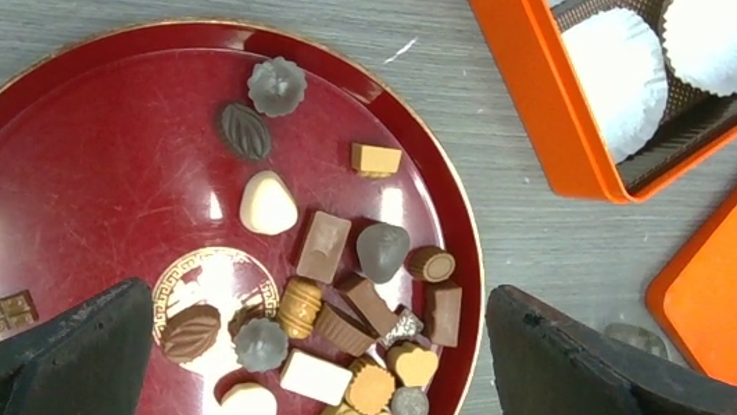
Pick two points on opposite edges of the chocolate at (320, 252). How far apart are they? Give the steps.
Actual span ≈ 3.4 cm
Edges: (312, 278), (332, 217)
Span in pixels = √((332 − 312)² + (278 − 217)²) = 64 px
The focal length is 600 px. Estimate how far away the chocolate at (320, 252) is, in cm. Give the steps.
Depth = focal length × actual span ÷ span in pixels = 600 × 3.4 ÷ 64 = 31.9 cm
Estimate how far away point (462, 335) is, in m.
0.35
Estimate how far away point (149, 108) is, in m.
0.31
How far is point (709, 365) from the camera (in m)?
0.43
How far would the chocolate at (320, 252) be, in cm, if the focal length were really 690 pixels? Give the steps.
Depth = focal length × actual span ÷ span in pixels = 690 × 3.4 ÷ 64 = 36.7 cm
